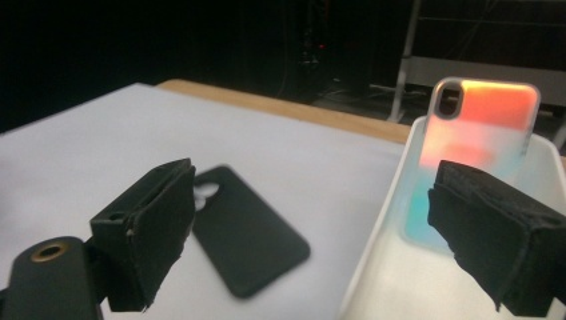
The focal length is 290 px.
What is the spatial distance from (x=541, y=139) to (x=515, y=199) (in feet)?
0.687

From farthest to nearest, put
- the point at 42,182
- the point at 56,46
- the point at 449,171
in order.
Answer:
1. the point at 56,46
2. the point at 42,182
3. the point at 449,171

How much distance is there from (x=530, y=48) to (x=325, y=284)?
72.50 inches

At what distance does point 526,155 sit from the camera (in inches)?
8.85

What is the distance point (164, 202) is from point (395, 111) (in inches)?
70.46

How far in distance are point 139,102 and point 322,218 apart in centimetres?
43.7

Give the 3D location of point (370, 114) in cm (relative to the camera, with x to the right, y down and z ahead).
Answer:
(56.6, -29.2, 186.5)

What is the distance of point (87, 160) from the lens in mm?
390

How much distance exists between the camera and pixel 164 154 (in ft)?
1.306

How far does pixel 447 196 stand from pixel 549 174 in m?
0.181

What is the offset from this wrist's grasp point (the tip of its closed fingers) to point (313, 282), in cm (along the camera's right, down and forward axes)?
(1.6, 9.3, 12.2)

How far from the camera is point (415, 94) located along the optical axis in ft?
6.497

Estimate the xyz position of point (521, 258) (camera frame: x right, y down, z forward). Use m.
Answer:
(0.052, 0.021, 0.062)

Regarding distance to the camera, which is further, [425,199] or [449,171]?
[425,199]

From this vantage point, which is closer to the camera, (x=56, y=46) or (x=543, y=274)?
(x=543, y=274)

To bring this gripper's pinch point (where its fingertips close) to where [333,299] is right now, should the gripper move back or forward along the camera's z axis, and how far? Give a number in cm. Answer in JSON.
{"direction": "forward", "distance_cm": 11.0}

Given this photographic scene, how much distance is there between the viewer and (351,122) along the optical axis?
19.67 inches

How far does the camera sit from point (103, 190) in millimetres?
338

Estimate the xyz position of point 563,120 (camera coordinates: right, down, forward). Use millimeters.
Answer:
(1289, -178, 1323)

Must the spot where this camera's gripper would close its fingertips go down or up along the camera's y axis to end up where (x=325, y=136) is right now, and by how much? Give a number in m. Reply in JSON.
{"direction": "up", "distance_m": 0.040}

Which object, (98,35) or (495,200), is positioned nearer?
(495,200)

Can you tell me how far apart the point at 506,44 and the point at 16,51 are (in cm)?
208.1

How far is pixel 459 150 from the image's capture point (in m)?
0.241

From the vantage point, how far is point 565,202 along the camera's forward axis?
0.174 meters

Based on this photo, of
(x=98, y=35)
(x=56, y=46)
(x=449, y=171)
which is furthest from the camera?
(x=98, y=35)

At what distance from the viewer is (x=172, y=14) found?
55.20 inches

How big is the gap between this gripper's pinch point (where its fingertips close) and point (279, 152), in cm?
28.0
